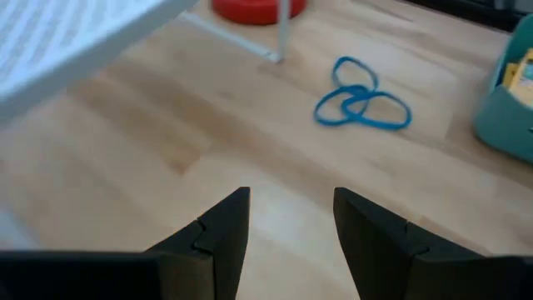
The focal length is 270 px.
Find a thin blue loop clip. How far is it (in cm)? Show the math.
Pixel: (361, 94)
Edges: (335, 90), (409, 124)
Span in the image = sqrt((409 - 335)**2 + (124 - 90)**2) = 81 px
Physical span ~ 8.5 cm
Distance from the camera = focal length * physical span / span in the image = 270 * 8.5 / 81 = 28.3 cm
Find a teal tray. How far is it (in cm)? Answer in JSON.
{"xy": [504, 117], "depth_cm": 23.2}
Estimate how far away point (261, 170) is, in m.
0.251
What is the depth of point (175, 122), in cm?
28.3
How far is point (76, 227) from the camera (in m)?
0.224
